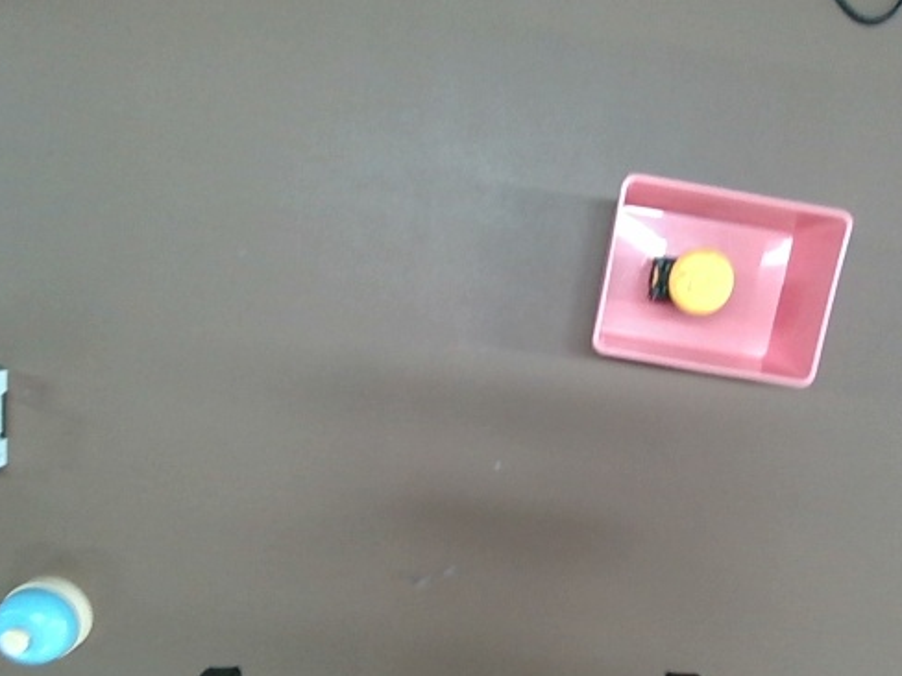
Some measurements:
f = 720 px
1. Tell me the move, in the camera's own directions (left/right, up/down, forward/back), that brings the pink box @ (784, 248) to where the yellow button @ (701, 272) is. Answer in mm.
left 82 mm, then down 36 mm, then back 83 mm
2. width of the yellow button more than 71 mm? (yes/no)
no
